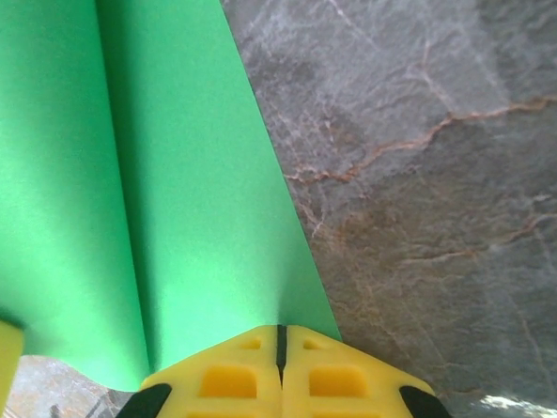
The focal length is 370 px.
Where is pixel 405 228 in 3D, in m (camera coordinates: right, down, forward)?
(0.022, 0.003, 0.063)

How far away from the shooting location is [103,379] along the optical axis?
0.134 meters

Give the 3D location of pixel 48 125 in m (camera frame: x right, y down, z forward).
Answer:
(-0.047, -0.017, 0.075)

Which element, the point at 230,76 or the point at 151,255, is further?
the point at 151,255

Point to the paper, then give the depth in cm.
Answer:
[169, 171], 8.8 cm

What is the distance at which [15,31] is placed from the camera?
64 mm

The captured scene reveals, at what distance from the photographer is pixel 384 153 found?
0.060 metres

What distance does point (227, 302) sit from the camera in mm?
99

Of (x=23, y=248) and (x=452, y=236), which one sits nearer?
(x=452, y=236)

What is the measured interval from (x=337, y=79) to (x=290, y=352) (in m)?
0.053

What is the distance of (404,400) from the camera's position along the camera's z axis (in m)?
0.059

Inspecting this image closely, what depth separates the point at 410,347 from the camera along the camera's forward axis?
7.3cm

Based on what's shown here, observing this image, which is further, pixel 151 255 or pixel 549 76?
pixel 151 255

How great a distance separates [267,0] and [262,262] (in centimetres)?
5.3

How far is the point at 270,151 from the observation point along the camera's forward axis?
2.85 inches

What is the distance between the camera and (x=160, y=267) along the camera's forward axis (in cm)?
10.7

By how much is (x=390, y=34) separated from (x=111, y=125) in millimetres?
66
